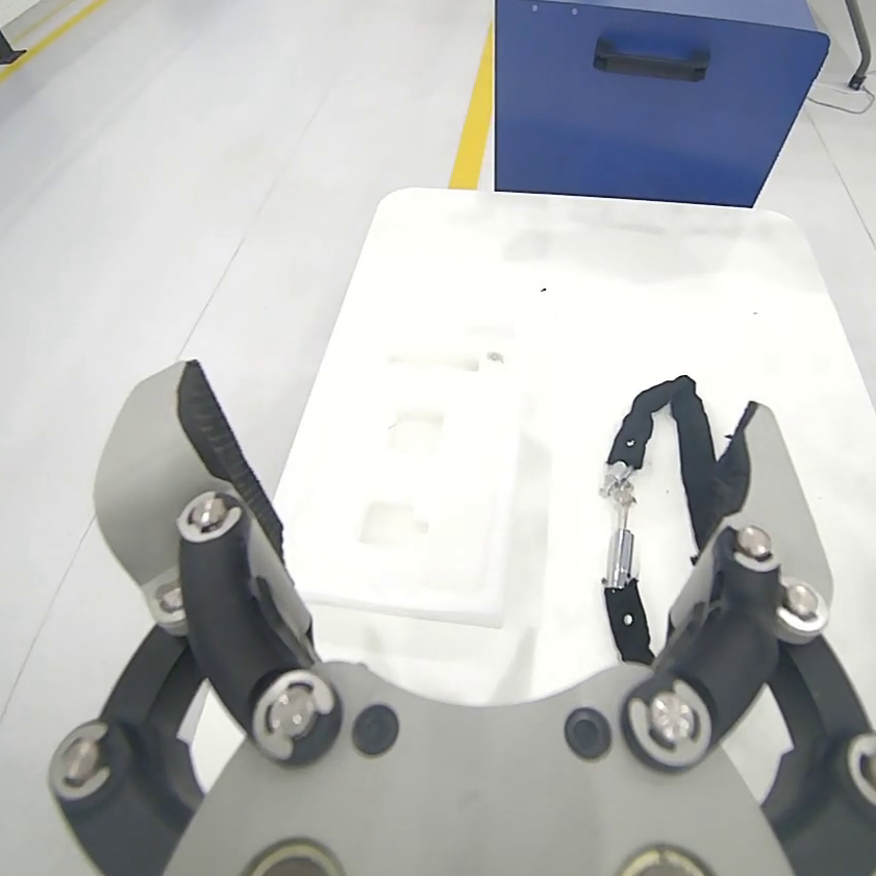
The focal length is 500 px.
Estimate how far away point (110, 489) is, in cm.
8.1
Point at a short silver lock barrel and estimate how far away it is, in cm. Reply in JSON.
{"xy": [618, 552], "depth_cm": 43.0}
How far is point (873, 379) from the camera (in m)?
1.279
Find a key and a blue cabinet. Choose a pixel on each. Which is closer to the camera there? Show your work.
Key: at (618, 486), depth ≈ 47.0 cm
Blue cabinet: at (649, 102), depth ≈ 65.9 cm
Depths: 47.0 < 65.9
Closer to the camera: key
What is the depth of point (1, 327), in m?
1.365
